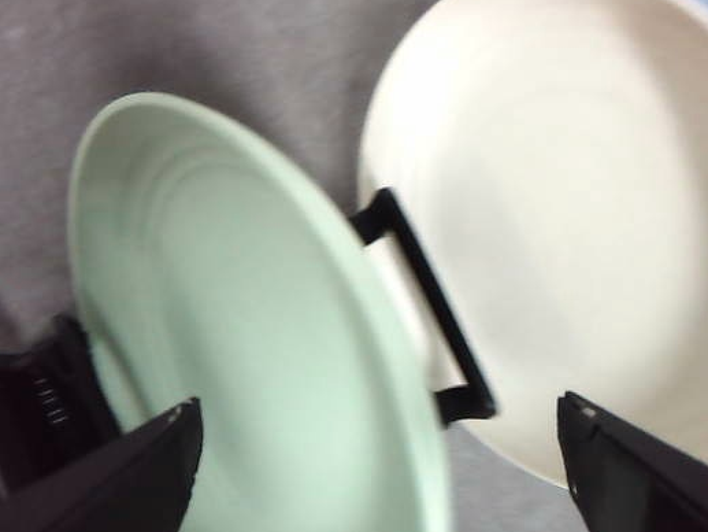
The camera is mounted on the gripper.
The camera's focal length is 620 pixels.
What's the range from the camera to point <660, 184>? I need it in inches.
About 8.6 inches.
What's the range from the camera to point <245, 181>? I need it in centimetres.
The depth is 19.1 centimetres.
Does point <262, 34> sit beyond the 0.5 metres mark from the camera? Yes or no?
No
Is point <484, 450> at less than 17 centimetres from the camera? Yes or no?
No
